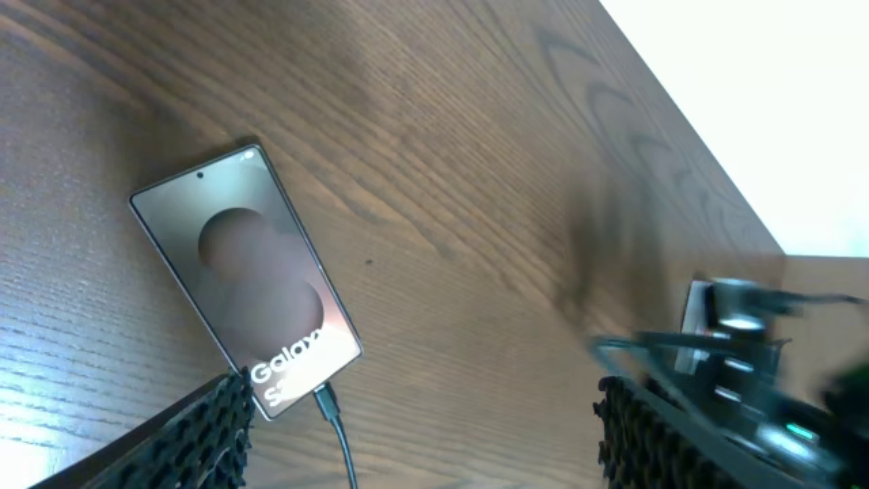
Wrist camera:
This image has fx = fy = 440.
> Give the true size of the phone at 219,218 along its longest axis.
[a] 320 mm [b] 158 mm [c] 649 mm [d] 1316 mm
[b]
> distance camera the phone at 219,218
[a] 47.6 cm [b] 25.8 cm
[b]
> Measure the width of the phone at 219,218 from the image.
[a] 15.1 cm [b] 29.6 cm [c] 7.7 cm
[c]
